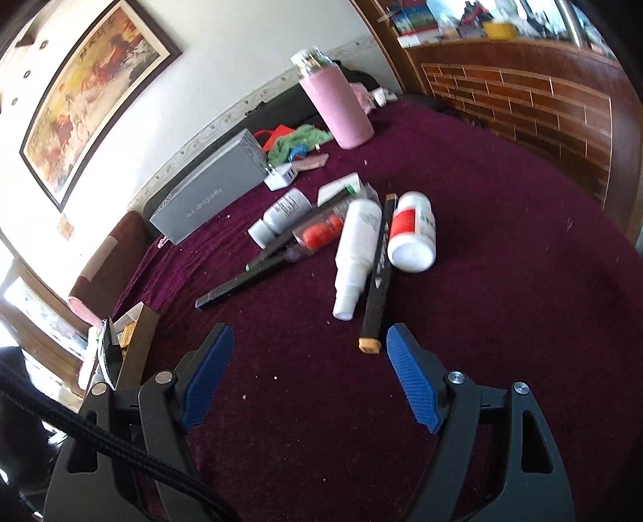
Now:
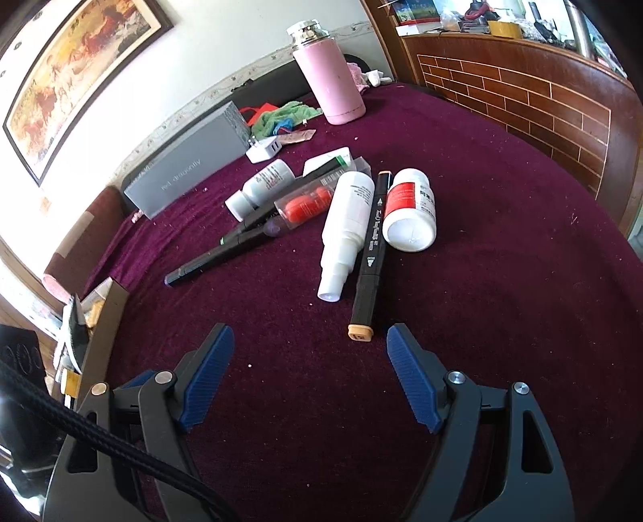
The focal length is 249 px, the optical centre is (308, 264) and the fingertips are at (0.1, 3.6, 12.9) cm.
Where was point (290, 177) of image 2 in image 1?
[306, 205]
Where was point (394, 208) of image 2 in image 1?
[397, 233]
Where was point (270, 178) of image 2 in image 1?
[288, 207]
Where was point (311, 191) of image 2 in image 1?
[326, 219]
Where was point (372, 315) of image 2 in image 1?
[379, 329]
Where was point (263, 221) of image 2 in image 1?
[284, 248]
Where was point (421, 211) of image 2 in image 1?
[420, 236]
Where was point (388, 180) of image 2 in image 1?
[393, 205]
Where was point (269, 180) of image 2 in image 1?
[288, 209]
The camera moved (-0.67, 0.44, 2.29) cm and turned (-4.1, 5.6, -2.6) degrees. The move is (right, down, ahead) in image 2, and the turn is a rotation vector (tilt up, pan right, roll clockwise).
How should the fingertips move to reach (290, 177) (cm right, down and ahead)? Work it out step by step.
Match in image 1: (306, 205)
Lens distortion: small
With the camera's turn undone = (306, 205) rotated by (4.1, -5.6, 2.6) degrees = (284, 185)
Disparity in y = 185 - 177 = 8 px, too small to triangulate
Estimated depth ≈ 25.6 cm
Right of the camera ≈ -2.0 cm
Down from the camera ≈ -9.4 cm
From the fingertips = (right, down, depth) - fingertips = (-2.0, -9.4, 25.6) - (0.1, 3.6, 12.9) = (-2.1, -13.0, 12.7) cm
Would closing now pinch that exact spot? no
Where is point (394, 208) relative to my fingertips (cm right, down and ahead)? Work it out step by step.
Match in image 1: (397, 233)
Lens distortion: small
With the camera's turn undone = (397, 233) rotated by (4.1, -5.6, 2.6) degrees = (373, 219)
Disparity in x = 373 - 394 = -21 px
Pixels from centre = 373 - 308 = 65 px
Depth = (focal length · move right - pixels from centre · move ahead) / disparity = (249 · (-0.67) - 65 · 2.29) / (-21) = (-166.83 - 148.85) / (-21) = -315.68 / (-21) = 15.0 cm
Right of the camera ≈ 5.5 cm
Down from the camera ≈ -3.6 cm
From the fingertips = (right, down, depth) - fingertips = (5.5, -3.6, 15.0) - (0.1, 3.6, 12.9) = (5.4, -7.2, 2.1) cm
Would closing now pinch that exact spot? no
